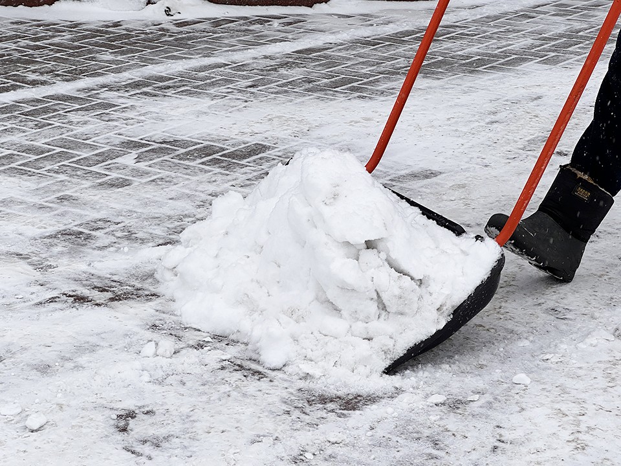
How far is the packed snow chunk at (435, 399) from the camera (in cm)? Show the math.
Edges: (428, 397), (445, 401)
True size ≈ 4.3 cm
Size in pixels = √((445 - 428)² + (401 - 397)²) = 17 px
Focal length ≈ 890 px
Depth = focal length · true size / size in pixels = 890 · 4.3 / 17 = 225.1 cm
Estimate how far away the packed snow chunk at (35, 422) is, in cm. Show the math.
Edges: (25, 422), (47, 422)
True size ≈ 5.1 cm
Size in pixels = 47 - 25 = 22 px
Depth = focal length · true size / size in pixels = 890 · 5.1 / 22 = 206.3 cm
